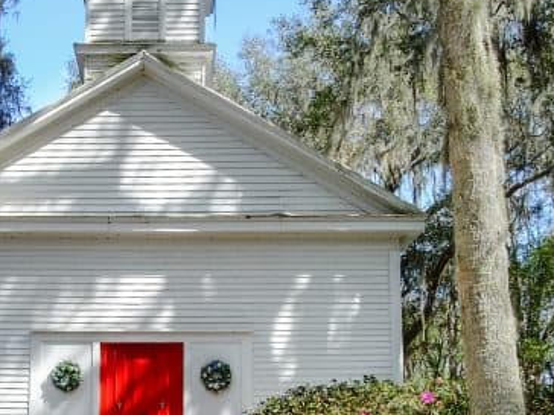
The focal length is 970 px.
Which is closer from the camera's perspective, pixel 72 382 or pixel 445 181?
pixel 72 382

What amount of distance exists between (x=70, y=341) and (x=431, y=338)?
14915 millimetres

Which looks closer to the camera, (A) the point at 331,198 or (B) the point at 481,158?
(B) the point at 481,158

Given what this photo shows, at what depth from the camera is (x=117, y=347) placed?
13576 mm

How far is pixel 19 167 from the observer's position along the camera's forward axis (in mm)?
14163

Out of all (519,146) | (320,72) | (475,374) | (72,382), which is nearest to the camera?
(475,374)

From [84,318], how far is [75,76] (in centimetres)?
1560

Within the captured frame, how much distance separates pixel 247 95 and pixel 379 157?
34.3 feet

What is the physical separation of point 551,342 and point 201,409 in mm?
14580

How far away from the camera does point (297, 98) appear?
97.1 feet

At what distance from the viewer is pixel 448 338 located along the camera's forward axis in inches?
956

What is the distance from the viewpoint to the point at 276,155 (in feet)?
47.8

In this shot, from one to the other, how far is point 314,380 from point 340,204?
2.59 m

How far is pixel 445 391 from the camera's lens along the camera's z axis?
880 cm

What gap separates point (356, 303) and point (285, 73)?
17.7 meters

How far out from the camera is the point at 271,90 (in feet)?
101

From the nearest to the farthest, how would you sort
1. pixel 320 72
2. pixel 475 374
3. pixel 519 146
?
pixel 475 374
pixel 519 146
pixel 320 72

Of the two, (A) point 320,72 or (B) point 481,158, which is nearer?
(B) point 481,158

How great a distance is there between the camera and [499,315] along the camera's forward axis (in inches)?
272

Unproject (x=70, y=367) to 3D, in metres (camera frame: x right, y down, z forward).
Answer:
(-2.88, 2.24, 13.28)

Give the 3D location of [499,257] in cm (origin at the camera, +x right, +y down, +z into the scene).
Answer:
(150, 36, 697)

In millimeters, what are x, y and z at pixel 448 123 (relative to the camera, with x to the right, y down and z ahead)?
(1207, -587, 7416)

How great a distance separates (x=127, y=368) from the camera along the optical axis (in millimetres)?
13521
